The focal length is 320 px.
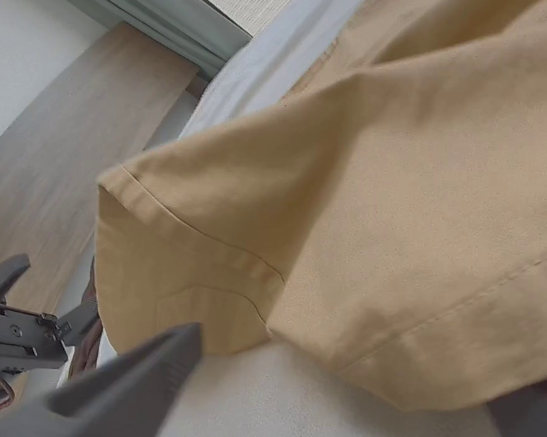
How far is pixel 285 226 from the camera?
16.0 cm

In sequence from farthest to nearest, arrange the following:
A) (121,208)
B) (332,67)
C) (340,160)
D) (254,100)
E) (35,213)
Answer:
(35,213)
(254,100)
(332,67)
(121,208)
(340,160)

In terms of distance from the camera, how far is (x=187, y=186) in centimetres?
15.3

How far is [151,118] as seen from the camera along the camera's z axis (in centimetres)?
112.8

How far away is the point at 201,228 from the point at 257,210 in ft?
0.09

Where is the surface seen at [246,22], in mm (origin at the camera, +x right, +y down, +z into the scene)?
(-135, -802, 1203)

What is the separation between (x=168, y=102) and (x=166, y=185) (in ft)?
3.85

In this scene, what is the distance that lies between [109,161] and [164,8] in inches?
24.14

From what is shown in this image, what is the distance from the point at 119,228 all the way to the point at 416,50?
18.3cm

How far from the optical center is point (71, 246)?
0.86 metres

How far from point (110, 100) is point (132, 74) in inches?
6.06

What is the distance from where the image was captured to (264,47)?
2.395 ft

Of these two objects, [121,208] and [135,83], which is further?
[135,83]

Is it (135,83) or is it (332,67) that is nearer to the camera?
(332,67)

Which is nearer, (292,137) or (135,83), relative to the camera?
(292,137)

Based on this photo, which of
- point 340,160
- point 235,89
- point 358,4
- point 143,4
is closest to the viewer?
point 340,160

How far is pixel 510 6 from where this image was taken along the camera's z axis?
0.09 metres

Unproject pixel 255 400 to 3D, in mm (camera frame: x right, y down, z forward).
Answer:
(-11, 91, 157)

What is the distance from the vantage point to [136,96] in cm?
112.0

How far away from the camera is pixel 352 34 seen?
26.4 centimetres

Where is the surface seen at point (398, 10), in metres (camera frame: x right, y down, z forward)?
(0.096, -0.163, 0.209)

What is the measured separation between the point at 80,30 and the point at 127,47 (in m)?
0.22

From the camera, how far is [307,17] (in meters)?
0.51
